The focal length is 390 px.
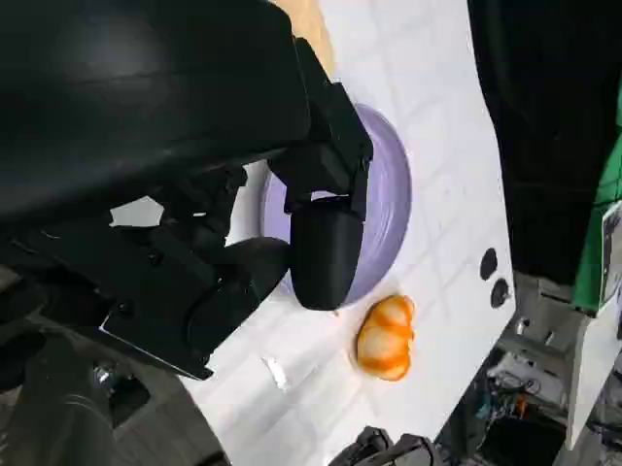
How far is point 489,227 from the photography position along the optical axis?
0.641m

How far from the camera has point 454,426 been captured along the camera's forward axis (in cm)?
118.4

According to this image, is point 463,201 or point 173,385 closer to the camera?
point 463,201

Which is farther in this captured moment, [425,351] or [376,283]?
[425,351]

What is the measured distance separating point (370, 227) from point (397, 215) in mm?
35

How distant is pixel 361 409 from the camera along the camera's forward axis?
1.582 feet

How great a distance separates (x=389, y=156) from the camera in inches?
16.31

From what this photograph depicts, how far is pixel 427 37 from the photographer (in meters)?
0.450

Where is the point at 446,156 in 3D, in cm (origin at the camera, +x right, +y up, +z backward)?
(17.7, 10.6, -51.8)

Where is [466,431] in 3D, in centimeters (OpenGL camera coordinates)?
(47.3, -62.2, -119.0)

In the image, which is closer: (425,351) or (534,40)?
(425,351)

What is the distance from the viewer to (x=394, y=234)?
1.399 feet

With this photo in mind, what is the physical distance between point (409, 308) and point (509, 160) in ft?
1.958

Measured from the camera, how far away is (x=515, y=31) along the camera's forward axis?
29.47 inches

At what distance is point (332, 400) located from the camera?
442 millimetres

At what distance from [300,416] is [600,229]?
77.1cm

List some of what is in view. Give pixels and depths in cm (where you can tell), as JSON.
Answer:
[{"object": "towel", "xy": [309, 23]}, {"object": "plate", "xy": [389, 193], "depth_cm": 42.6}]

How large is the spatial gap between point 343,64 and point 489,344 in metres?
0.600
